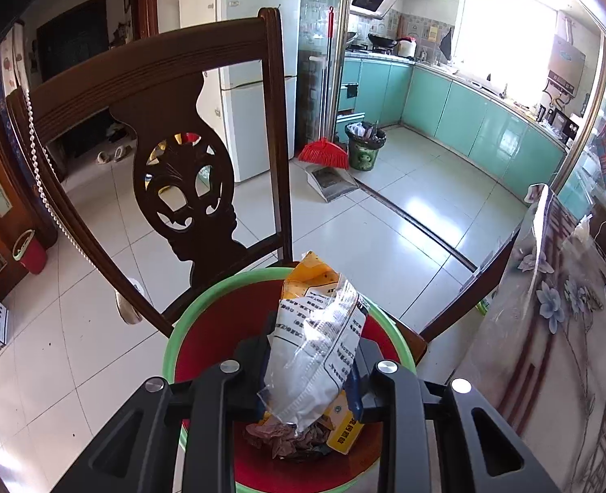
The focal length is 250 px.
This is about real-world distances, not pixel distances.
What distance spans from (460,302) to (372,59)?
6.017 ft

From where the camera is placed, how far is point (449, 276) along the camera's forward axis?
3.601ft

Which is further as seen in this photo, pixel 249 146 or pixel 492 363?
pixel 249 146

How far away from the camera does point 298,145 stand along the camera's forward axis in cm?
164.1

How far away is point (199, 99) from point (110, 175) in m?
1.145

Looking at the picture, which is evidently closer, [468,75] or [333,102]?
[333,102]

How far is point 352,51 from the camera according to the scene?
1.411 metres

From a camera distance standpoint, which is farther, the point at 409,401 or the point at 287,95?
the point at 287,95

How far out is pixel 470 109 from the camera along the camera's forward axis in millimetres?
1674

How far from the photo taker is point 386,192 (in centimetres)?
149.8

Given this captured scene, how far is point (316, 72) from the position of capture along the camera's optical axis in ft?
3.816

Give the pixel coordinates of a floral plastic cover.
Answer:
(561, 331)

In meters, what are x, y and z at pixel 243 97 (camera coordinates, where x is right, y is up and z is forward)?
(-0.312, 0.781, 1.112)

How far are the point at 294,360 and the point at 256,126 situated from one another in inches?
56.95

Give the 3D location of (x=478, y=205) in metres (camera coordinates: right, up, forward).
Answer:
(1.313, 0.329, 1.523)

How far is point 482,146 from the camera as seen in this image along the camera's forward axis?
177.6 cm

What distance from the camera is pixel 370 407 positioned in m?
0.061

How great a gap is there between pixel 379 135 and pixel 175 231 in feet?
5.012
